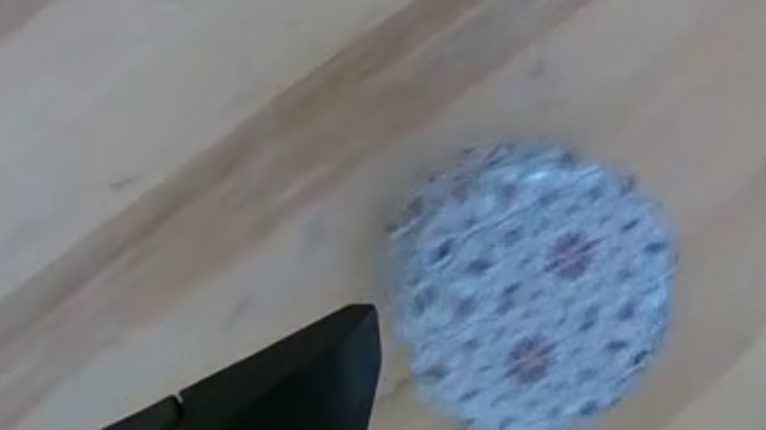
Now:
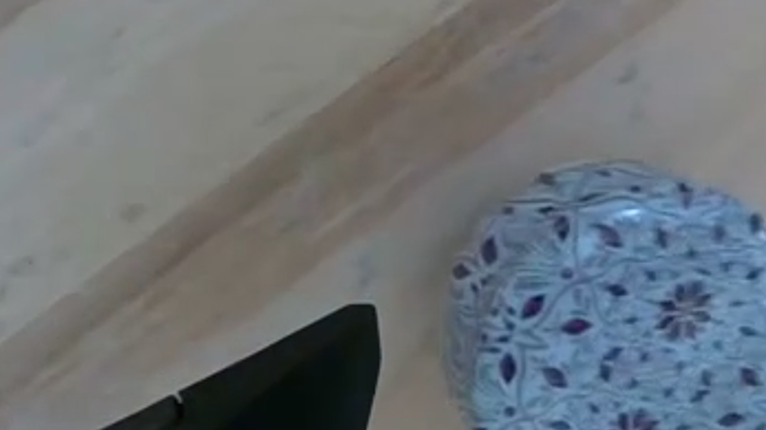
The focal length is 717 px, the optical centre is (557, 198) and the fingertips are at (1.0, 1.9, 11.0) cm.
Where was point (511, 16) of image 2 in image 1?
[437, 19]
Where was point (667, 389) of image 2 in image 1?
[560, 318]
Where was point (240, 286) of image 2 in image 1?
[212, 245]
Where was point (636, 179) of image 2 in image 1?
[533, 149]
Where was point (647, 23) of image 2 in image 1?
[558, 22]
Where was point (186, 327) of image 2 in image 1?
[166, 280]
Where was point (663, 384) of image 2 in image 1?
[556, 314]
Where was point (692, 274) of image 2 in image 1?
[575, 225]
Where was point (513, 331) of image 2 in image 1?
[430, 268]
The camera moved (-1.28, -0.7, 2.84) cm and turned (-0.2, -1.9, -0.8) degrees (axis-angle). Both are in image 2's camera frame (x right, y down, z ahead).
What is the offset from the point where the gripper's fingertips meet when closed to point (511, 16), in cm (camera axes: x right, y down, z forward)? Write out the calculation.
Same point in image 1: (437, 19)
Lens distortion: small
Corrected for the turn = (437, 19) rotated by (0.2, 1.9, 0.8) degrees = (464, 16)
Disparity in x = 464 - 511 = -47 px
Pixels from centre = 464 - 557 = -93 px
Depth = (focal length * move right - pixels from centre * move ahead) / disparity = (717 * (-1.28) - (-93) * 2.84) / (-47) = (-917.76 - (-264.12)) / (-47) = -653.64 / (-47) = 13.9 cm
Right of the camera = (x - centre x) * depth / focal length = (511 - 557) * 13.9 / 717 = -0.9 cm
Down from the camera = (y - centre y) * depth / focal length = (16 - 198) * 13.9 / 717 = -3.5 cm
Offset = (right, down, depth) - fingertips = (-0.9, -3.5, 13.9) - (1.0, 1.9, 11.0) = (-1.9, -5.4, 2.9) cm
Between the fingers? no
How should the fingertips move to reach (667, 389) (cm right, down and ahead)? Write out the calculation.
Same point in image 1: (560, 318)
Lens distortion: small
Corrected for the turn = (560, 318) rotated by (0.2, 1.9, 0.8) degrees = (582, 316)
Disparity in x = 582 - 667 = -85 px
Pixels from centre = 582 - 557 = 25 px
Depth = (focal length * move right - pixels from centre * move ahead) / disparity = (717 * (-1.28) - 25 * 2.84) / (-85) = (-917.76 - 71) / (-85) = -988.76 / (-85) = 11.6 cm
Right of the camera = (x - centre x) * depth / focal length = (667 - 557) * 11.6 / 717 = 1.8 cm
Down from the camera = (y - centre y) * depth / focal length = (389 - 198) * 11.6 / 717 = 3.1 cm
Offset = (right, down, depth) - fingertips = (1.8, 3.1, 11.6) - (1.0, 1.9, 11.0) = (0.8, 1.2, 0.6) cm
Between the fingers? maybe
